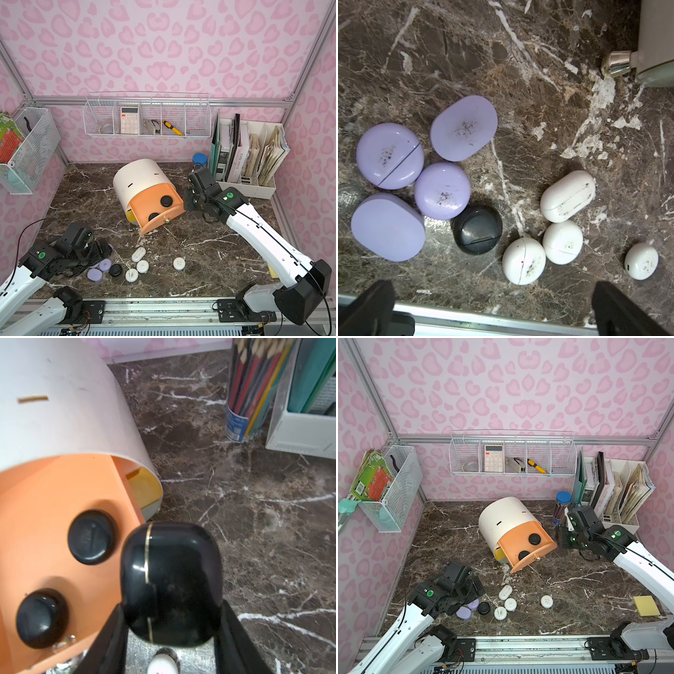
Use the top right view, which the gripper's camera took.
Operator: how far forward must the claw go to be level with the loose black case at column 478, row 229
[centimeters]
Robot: 9.3 cm
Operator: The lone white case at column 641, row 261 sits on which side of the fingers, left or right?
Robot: Right
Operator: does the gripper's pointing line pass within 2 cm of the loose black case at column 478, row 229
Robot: No
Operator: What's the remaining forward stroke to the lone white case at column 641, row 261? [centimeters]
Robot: 14.3 cm
